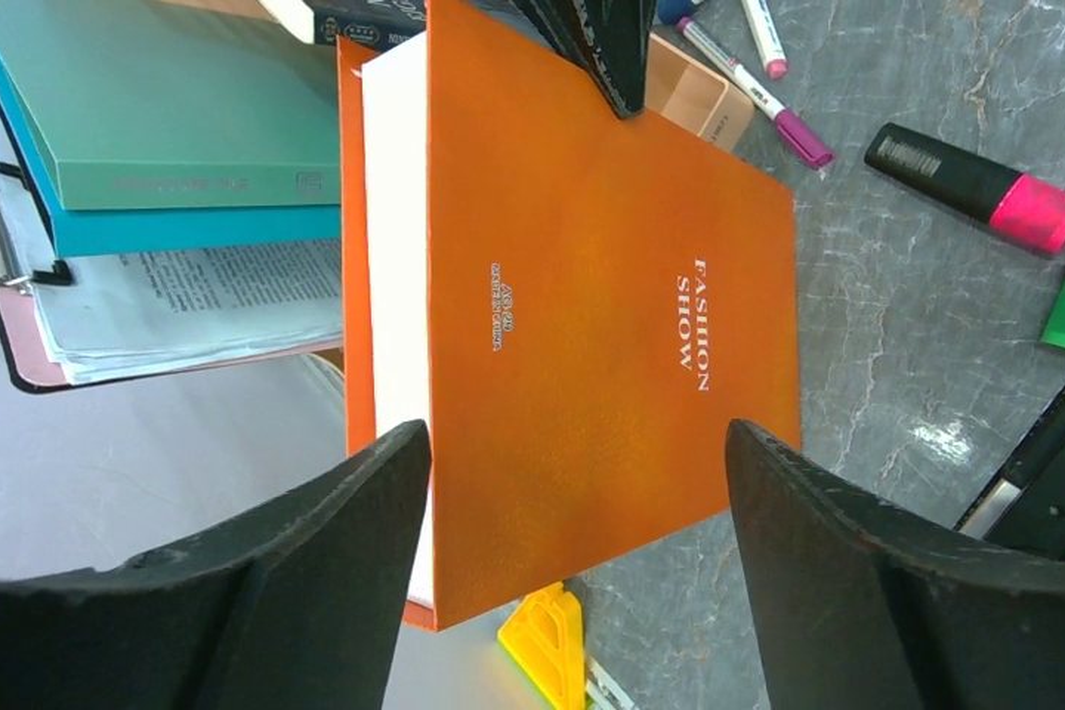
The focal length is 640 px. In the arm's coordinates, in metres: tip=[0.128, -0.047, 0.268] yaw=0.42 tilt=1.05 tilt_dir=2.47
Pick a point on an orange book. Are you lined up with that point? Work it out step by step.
Orange book: pixel (573, 309)
Spot straight below the gripper: (876, 387)
Error right in the picture ≈ -0.044 m
Error up in the picture ≈ 0.035 m
Picture right, in the arm's axes = (cos(yaw), sin(yaw)) = (cos(0.42), sin(0.42)) = (0.913, 0.408)
Picture up, in the arm's axes = (-sin(yaw), cos(yaw)) = (-0.408, 0.913)
Move = error right × picture right + error up × picture up = -0.044 × (0.913, 0.408) + 0.035 × (-0.408, 0.913) = (-0.054, 0.014) m
New position = tip + move = (0.128, -0.047) + (-0.054, 0.014) = (0.074, -0.033) m
Distance to move = √((-0.054)² + 0.014²) = 0.056 m
Lined up (within 0.02 m)? 0.056 ≥ 0.02, so no
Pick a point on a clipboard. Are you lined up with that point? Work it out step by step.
Clipboard: pixel (37, 376)
Spot straight below the gripper: (876, 387)
Error right in the picture ≈ -0.282 m
Error up in the picture ≈ 0.010 m
Picture right, in the arm's axes = (cos(yaw), sin(yaw)) = (cos(0.42), sin(0.42)) = (0.913, 0.408)
Picture up, in the arm's axes = (-sin(yaw), cos(yaw)) = (-0.408, 0.913)
Move = error right × picture right + error up × picture up = -0.282 × (0.913, 0.408) + 0.010 × (-0.408, 0.913) = (-0.262, -0.106) m
New position = tip + move = (0.128, -0.047) + (-0.262, -0.106) = (-0.134, -0.153) m
Distance to move = √((-0.262)² + (-0.106)²) = 0.283 m
Lined up (within 0.02 m)? 0.283 ≥ 0.02, so no
